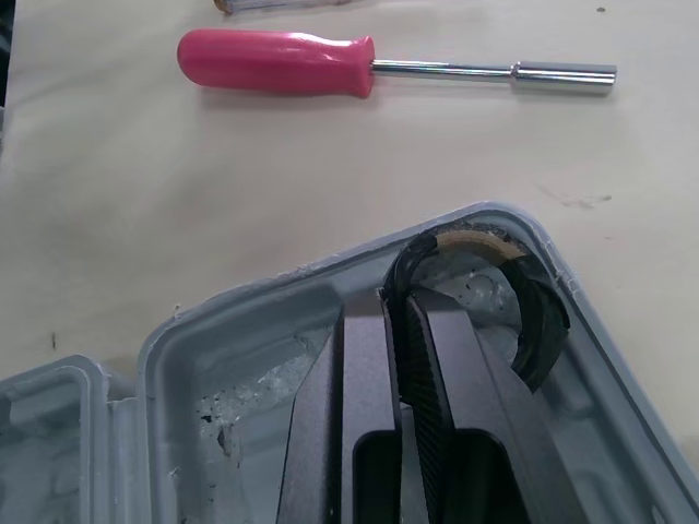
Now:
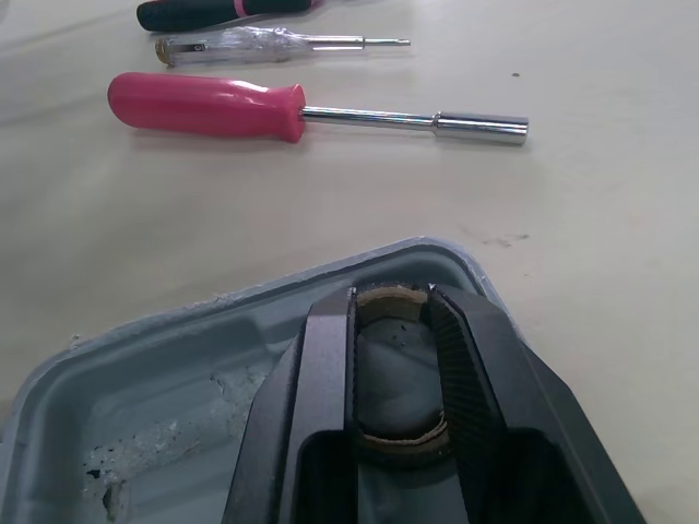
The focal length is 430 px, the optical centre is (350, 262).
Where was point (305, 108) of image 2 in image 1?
[375, 62]
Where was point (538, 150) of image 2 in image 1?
[625, 100]
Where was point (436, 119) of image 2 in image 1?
[515, 70]
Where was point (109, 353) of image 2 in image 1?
[211, 318]
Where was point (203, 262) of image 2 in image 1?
[281, 226]
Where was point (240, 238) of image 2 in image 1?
[315, 201]
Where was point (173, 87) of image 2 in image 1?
[239, 45]
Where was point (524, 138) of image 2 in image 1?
[611, 88]
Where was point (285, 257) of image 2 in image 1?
[360, 220]
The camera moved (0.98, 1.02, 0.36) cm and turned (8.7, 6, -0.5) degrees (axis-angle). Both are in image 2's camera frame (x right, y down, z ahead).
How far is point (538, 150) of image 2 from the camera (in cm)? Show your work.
Same point in image 1: (625, 100)
Lens distortion: small
With the camera's turn undone = (625, 100) rotated by (-8.7, -6, 0.5) degrees = (557, 180)
Disparity in y = 180 − 150 = 30 px
Pixels from centre = 180 − 262 = -82 px
Depth = (focal length × move down − pixels from centre × move ahead) ÷ disparity = (430 × 1.02 − (-82) × 0.36) ÷ 30 = (438.6 − (-29.52)) ÷ 30 = 468.12 ÷ 30 = 15.6 cm
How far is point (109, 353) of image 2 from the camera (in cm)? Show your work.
Same point in image 1: (211, 318)
Lens distortion: small
With the camera's turn undone = (211, 318) rotated by (-8.7, -6, 0.5) degrees = (153, 389)
Disparity in x = 153 − 109 = 44 px
Pixels from centre = 153 − 350 = -197 px
Depth = (focal length × move right − pixels from centre × move ahead) ÷ disparity = (430 × 0.98 − (-197) × 0.36) ÷ 44 = (421.4 − (-70.92)) ÷ 44 = 492.32 ÷ 44 = 11.2 cm
